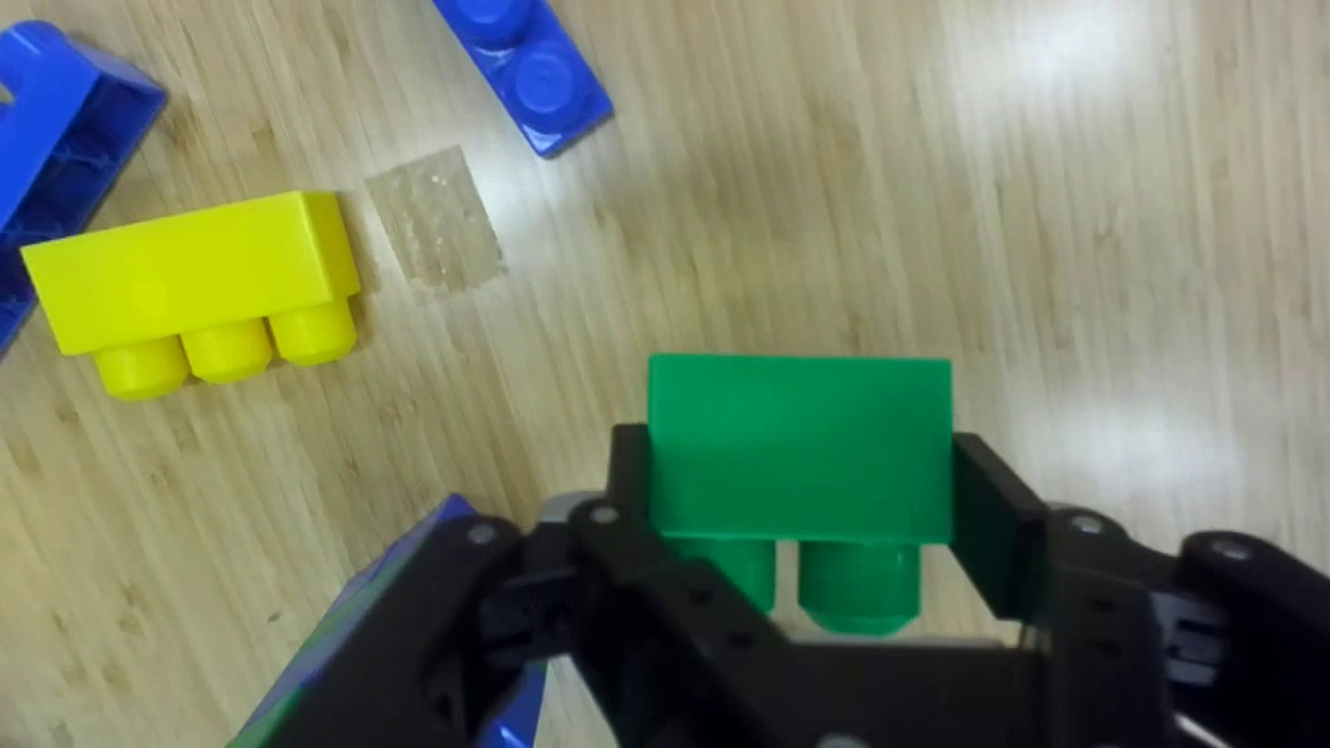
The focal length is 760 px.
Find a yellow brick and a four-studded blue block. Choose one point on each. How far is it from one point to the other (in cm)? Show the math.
Yellow brick: at (159, 284), depth ≈ 25.6 cm
Four-studded blue block: at (510, 32), depth ≈ 23.7 cm
Gap across the image ≈ 14.3 cm
Depth gap = 25.6 − 23.7 = 1.9 cm
Straight-line distance = √(gap across the image² + depth gap²) = √(14.3² + 1.9²) = 14.4 cm
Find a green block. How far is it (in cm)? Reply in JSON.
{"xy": [801, 443], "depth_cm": 15.2}
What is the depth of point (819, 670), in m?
0.083
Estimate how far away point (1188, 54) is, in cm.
27.9
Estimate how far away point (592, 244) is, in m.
0.289
